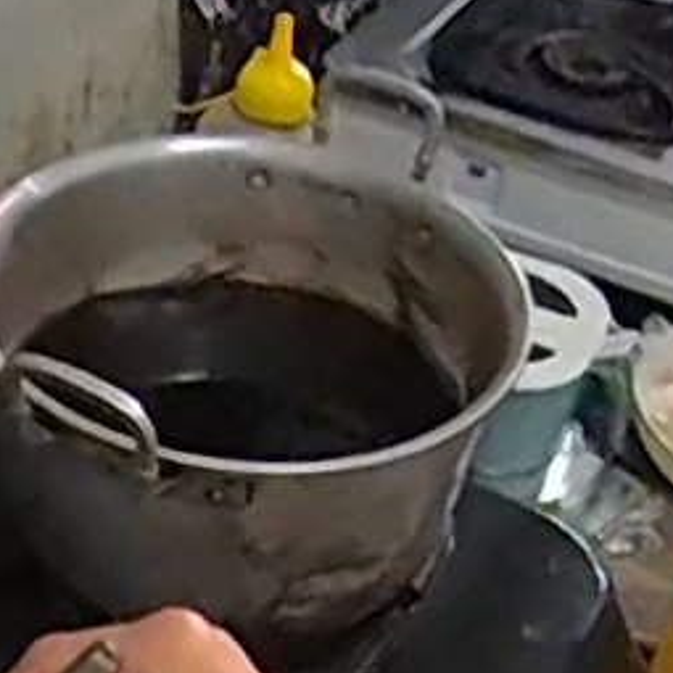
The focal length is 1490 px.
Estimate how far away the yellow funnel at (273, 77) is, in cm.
82.3
